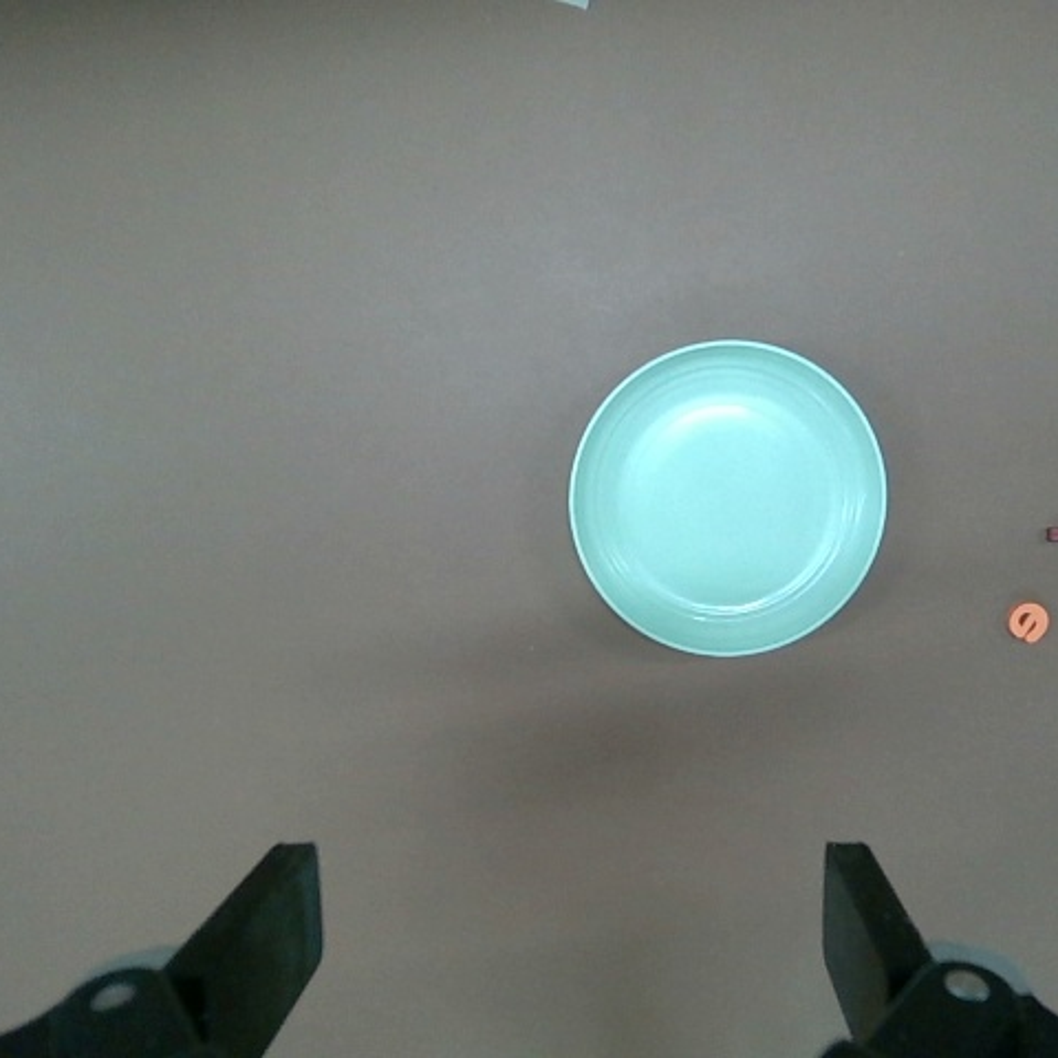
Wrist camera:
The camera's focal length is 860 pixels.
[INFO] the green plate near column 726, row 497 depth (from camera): 55 cm
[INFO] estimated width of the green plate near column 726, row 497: 20 cm
